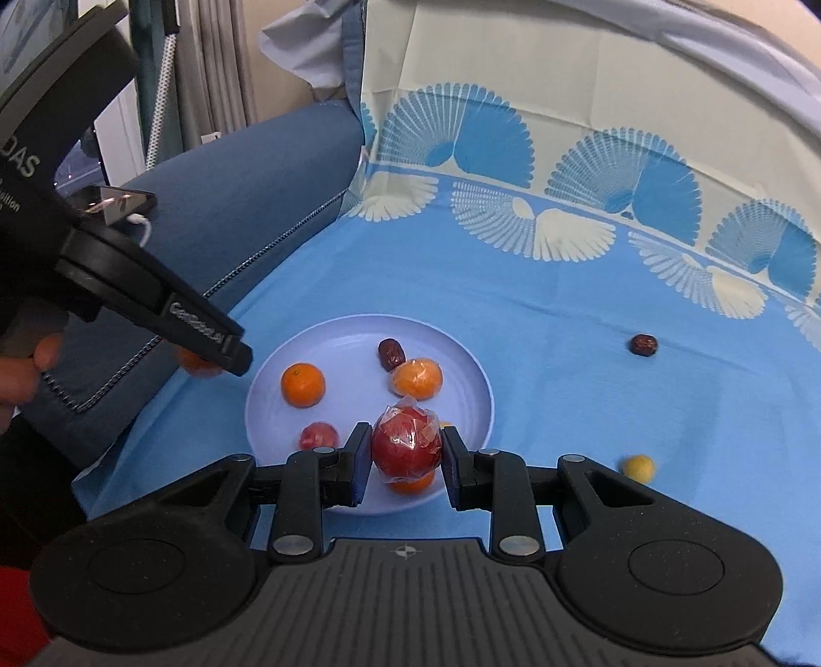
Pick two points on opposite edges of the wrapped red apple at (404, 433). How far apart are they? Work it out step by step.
Actual span ≈ 2.8 cm
Edges: (401, 404), (410, 481)
Span in pixels = √((410 - 401)² + (481 - 404)²) = 78 px
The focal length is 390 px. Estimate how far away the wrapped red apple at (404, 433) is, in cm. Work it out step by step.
Distance from the camera = focal length · actual span / span in pixels = 390 · 2.8 / 78 = 14.0 cm
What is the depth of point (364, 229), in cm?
54.7
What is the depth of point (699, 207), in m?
0.463
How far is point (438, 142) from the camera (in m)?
0.567
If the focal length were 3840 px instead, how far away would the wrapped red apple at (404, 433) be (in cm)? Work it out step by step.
Distance from the camera = focal length · actual span / span in pixels = 3840 · 2.8 / 78 = 137.8 cm
